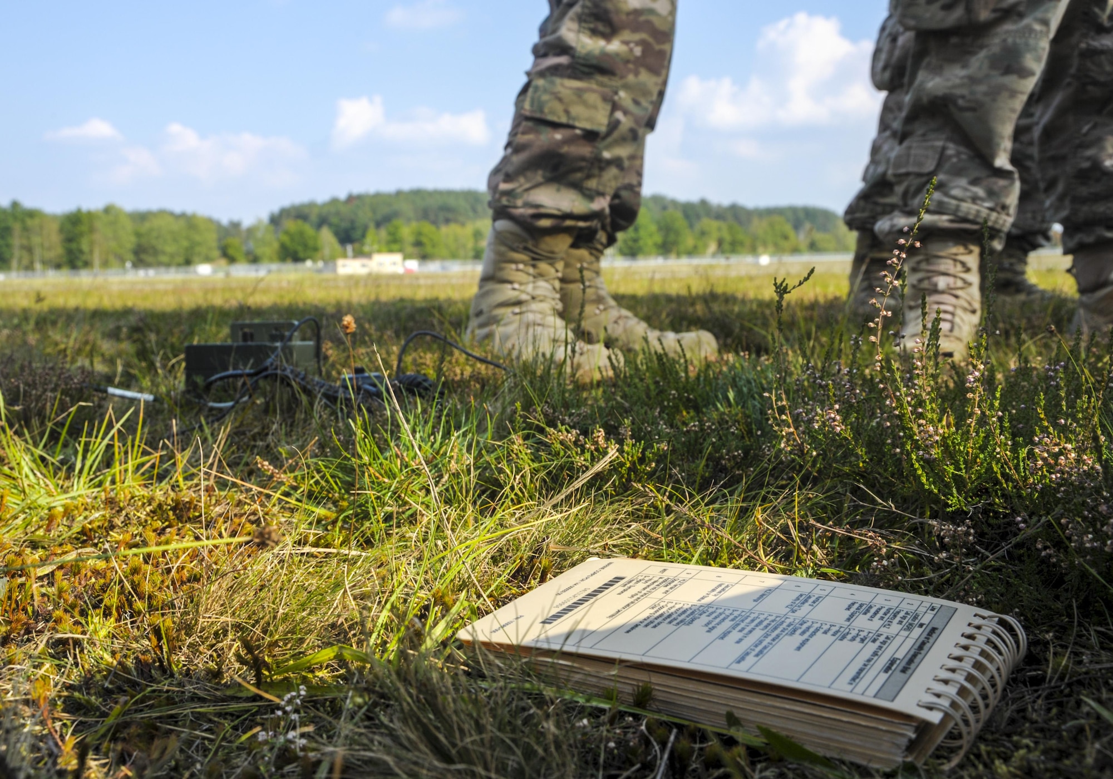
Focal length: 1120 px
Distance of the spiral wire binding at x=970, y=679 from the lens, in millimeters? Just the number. 347
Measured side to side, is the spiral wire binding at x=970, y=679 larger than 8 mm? Yes
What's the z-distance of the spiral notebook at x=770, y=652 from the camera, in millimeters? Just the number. 357
